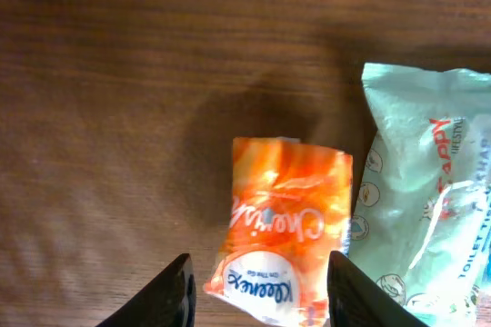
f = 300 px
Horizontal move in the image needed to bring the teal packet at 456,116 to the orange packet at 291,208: left.
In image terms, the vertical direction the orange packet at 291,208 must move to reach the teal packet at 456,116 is up.
